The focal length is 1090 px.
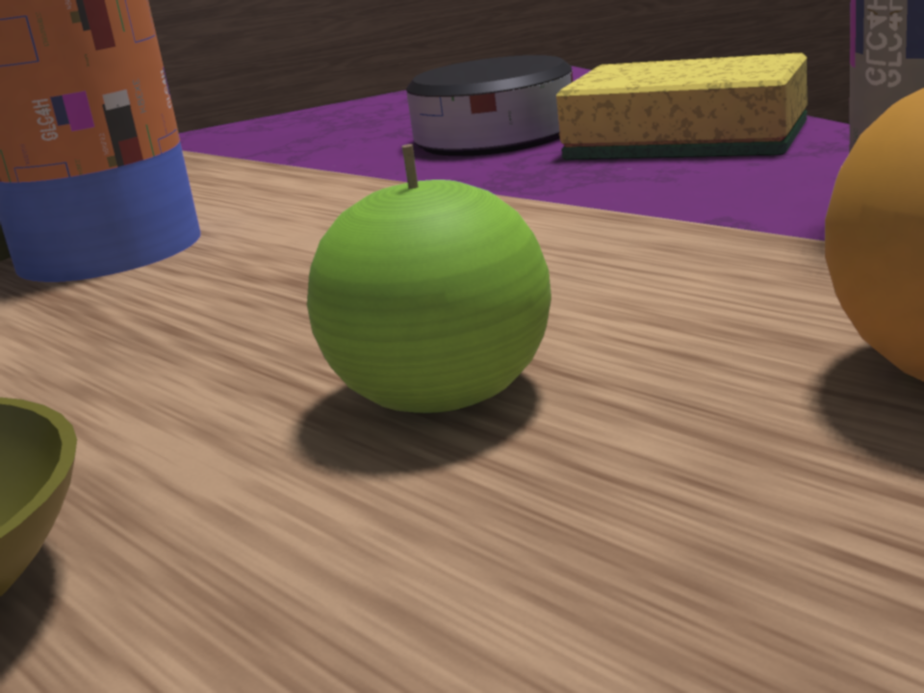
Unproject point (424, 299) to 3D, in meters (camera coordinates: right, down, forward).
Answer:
(-0.008, -0.010, 0.241)

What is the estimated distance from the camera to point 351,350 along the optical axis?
250 mm

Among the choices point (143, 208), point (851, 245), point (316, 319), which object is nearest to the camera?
point (851, 245)

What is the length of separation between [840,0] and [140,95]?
145.42 inches

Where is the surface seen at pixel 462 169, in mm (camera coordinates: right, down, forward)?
(0, -83, 510)

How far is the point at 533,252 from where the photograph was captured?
0.257 m

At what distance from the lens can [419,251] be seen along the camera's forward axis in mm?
242

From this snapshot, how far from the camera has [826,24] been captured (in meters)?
3.671

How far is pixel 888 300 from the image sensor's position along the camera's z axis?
22.6cm

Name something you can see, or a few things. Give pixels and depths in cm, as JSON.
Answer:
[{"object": "sponge", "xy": [684, 109], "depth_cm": 46.9}]

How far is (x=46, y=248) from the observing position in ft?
1.372

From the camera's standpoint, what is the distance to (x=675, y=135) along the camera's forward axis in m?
0.475

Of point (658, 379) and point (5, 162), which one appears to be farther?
point (5, 162)

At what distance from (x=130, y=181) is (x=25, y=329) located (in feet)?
0.245

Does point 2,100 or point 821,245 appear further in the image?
point 2,100

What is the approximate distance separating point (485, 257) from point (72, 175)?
0.225 m

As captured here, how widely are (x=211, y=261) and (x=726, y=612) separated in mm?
287

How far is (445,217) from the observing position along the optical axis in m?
0.247
